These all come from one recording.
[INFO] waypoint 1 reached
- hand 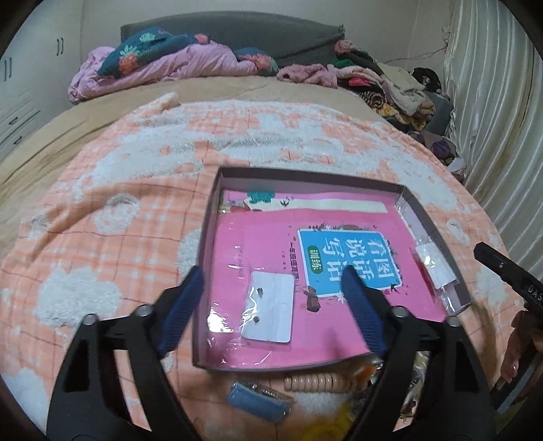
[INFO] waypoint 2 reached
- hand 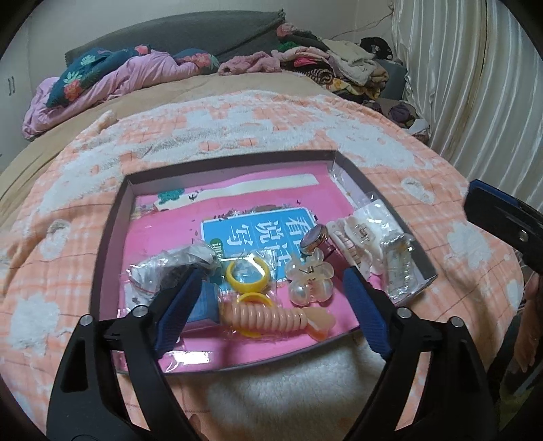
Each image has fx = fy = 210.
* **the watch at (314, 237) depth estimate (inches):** 7
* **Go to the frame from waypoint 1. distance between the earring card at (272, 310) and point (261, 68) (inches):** 58
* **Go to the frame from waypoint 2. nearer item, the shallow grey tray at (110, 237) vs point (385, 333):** point (385, 333)
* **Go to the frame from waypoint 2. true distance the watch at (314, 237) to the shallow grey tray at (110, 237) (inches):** 8
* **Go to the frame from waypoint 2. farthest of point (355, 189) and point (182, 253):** point (355, 189)
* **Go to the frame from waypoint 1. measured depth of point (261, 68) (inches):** 46
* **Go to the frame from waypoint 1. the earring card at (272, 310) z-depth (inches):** 6
